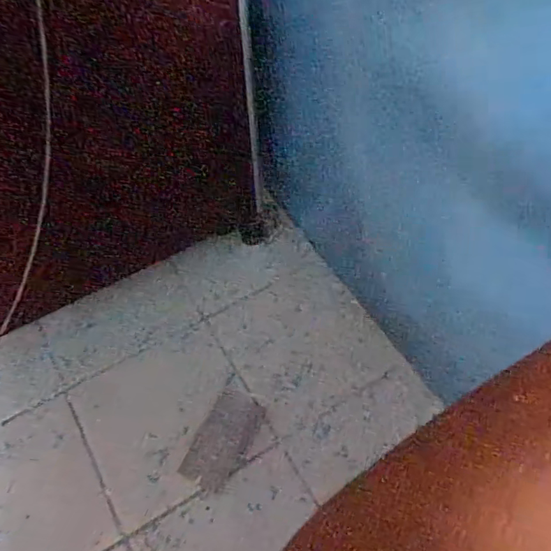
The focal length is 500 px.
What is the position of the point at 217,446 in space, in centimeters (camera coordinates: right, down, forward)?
(-7.0, 20.9, 60.5)

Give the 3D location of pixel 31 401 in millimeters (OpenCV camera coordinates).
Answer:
(-330, 170, 671)

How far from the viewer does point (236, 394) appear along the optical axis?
63.5 cm

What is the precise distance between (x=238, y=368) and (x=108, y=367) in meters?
0.191

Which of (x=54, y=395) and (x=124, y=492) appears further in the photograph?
(x=54, y=395)

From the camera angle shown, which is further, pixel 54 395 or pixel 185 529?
pixel 54 395

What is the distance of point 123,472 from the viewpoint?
0.592 meters

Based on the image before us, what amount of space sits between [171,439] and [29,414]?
21.9cm

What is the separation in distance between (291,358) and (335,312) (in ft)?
0.303

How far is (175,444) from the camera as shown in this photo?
60.5cm

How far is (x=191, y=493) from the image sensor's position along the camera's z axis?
58.9 cm

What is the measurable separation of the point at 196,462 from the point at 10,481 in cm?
27.1

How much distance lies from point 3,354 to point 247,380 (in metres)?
0.353

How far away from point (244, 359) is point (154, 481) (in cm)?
18.3

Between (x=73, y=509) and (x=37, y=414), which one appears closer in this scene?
(x=73, y=509)

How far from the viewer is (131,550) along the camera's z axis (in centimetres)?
56.2

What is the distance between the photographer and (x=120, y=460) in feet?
1.941

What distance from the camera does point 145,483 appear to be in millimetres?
591

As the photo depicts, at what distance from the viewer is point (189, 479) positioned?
0.593 m

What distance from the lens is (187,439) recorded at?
60.9cm

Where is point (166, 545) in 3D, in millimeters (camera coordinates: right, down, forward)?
(-125, 308, 566)
